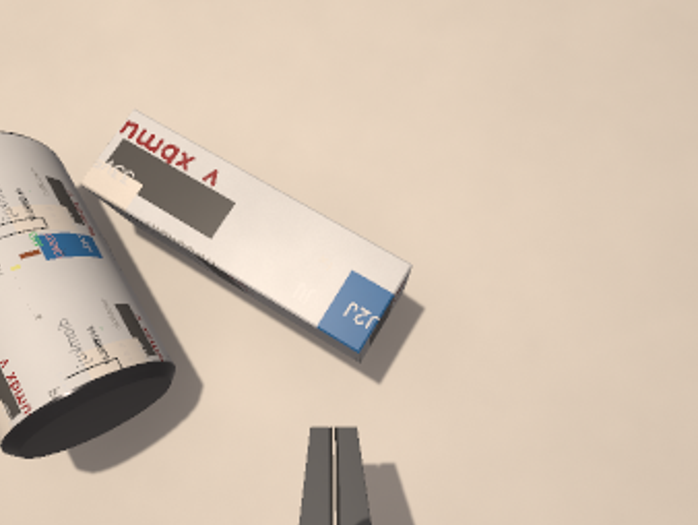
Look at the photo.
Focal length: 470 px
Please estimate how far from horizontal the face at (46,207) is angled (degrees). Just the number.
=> 55
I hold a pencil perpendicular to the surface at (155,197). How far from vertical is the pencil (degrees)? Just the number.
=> 0
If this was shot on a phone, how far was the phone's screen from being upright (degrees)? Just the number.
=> 73
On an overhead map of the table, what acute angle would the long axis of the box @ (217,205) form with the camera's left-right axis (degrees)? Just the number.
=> 31
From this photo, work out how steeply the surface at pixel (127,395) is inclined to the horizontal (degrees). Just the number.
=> 89
